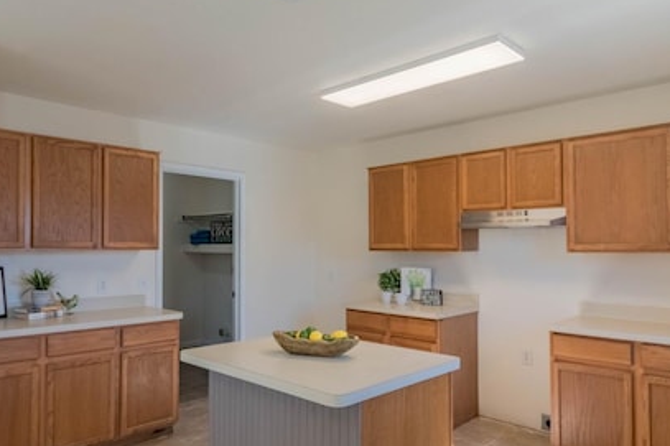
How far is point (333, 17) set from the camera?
238cm

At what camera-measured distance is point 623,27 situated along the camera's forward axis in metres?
2.55

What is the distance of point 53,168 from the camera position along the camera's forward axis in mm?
3253

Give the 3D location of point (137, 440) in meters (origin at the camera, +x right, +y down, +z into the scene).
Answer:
(-1.44, 1.58, 3.44)

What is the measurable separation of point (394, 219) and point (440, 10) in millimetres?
2356

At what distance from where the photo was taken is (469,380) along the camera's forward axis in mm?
4141

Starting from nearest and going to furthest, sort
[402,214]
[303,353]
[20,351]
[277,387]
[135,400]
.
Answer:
[277,387] < [303,353] < [20,351] < [135,400] < [402,214]

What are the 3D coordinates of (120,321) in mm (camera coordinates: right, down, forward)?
(-1469, 678, 3274)

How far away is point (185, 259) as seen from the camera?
662 cm

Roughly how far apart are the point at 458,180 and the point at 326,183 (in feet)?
5.85

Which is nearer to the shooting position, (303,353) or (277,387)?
(277,387)

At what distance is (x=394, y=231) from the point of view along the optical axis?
4.51 metres

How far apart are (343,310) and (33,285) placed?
295cm

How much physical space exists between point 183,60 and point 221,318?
4.34m

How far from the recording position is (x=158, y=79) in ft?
10.4

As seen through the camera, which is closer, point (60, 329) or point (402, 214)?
point (60, 329)

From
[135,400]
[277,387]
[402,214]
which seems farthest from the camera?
[402,214]

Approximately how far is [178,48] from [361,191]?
110 inches

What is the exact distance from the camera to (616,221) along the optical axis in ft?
10.9

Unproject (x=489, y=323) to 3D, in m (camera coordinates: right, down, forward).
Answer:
(1.27, 0.84, 4.20)

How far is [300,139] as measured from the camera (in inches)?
195

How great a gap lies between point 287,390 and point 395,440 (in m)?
0.48

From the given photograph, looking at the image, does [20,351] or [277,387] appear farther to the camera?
[20,351]
